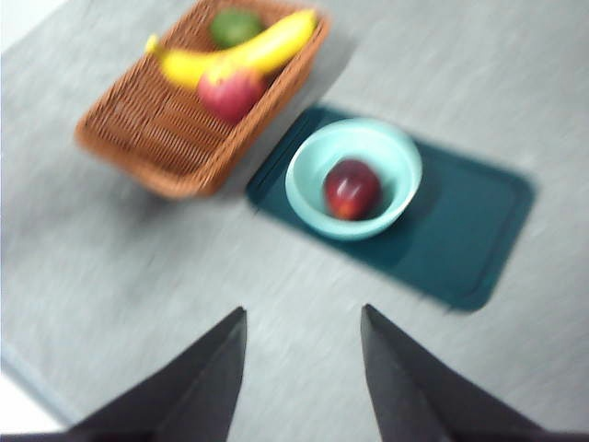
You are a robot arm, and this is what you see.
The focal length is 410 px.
1. 30 cm — is the dark tray at column 470, row 230 closer than that to the camera?
no
2. How far is it from the yellow banana at column 248, row 51 over to the spot at pixel column 43, row 124 in cm? Just the number.
31.5
3. For this photo, is the green fruit at column 237, row 27 or the red apple at column 230, row 90 closer to the camera?
red apple
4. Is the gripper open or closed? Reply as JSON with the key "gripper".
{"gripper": "open"}
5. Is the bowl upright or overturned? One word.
Upright
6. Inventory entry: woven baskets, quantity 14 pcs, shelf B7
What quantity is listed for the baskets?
The listed quantity is 14 pcs.
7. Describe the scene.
A grey surface holds a brown woven basket with a banana, a round reddish fruit and a green fruit in it. Beside it, a light teal bowl with a dark red fruit inside sits on a dark teal tray. Two black gripper fingers show at the bottom of the view.
